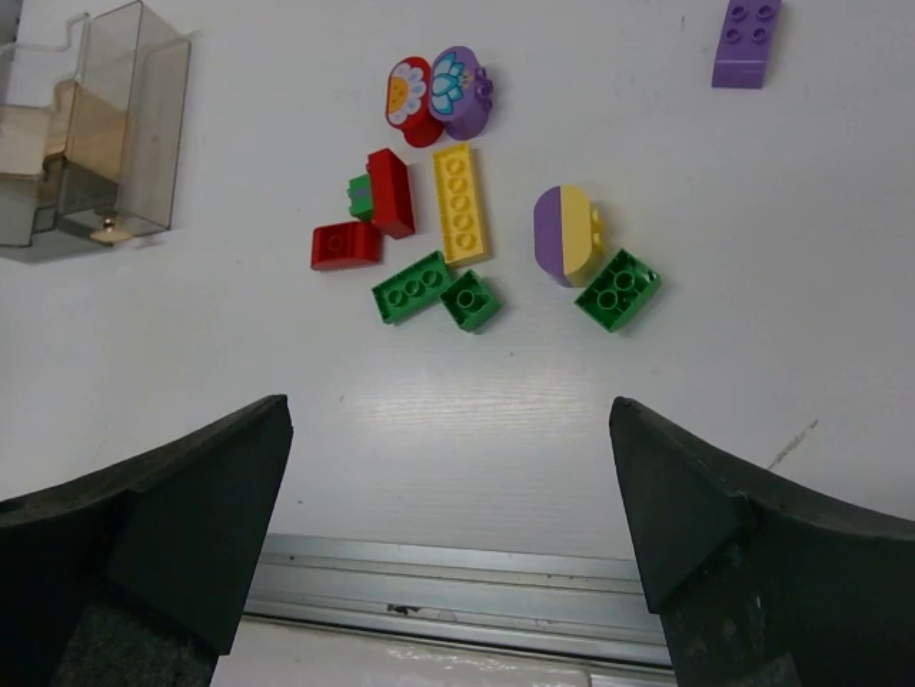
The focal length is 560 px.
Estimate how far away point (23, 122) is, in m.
0.633
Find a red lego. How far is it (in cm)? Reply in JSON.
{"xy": [350, 244], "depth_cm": 44.8}
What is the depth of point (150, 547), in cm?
8.6
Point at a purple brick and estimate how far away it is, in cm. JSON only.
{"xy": [741, 57], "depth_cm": 35.8}
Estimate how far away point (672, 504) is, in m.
0.105
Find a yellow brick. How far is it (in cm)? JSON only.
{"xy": [455, 178], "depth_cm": 43.6}
